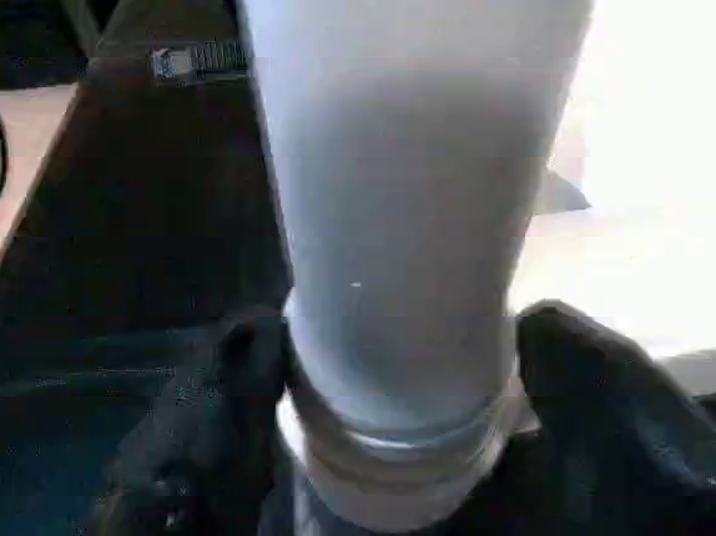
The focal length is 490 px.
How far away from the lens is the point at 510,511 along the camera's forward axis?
0.443 feet

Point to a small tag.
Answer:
(201, 61)

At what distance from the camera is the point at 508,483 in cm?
13.9

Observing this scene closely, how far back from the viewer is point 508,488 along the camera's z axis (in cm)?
13.9

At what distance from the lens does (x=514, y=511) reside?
13.5 cm

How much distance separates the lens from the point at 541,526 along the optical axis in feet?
0.43
